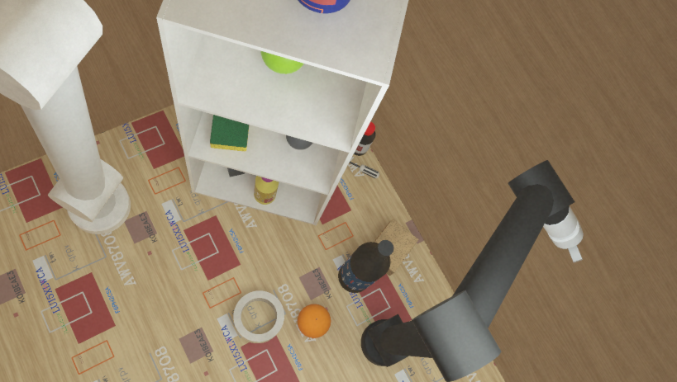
Prompt: Point column 669, row 294 or point column 154, row 347, which one's closer?
Response: Point column 154, row 347

Prompt: Please tell me the depth of the bottle near column 365, row 266 as seen from the camera.
Response: Roughly 1.17 meters

Prompt: point column 261, row 204 or point column 634, row 326 nearer to camera
Response: Point column 261, row 204

Prompt: What is the distance between the camera and the screwdriver near column 367, row 170?
Response: Roughly 1.45 meters

Prompt: At what distance from the camera does point column 162, row 99 appear?
Response: Roughly 2.26 meters

Prompt: In the actual world, the screwdriver near column 367, row 170 is how far from the bottle near column 365, row 266?
Response: Roughly 0.34 meters

Prompt: What's the camera-distance offset of point column 588, row 377 beyond point column 202, row 186?
Response: Roughly 0.82 meters

Prompt: Measure the straight-line distance from point column 261, row 204 to point column 588, row 377.
Response: Roughly 1.50 meters

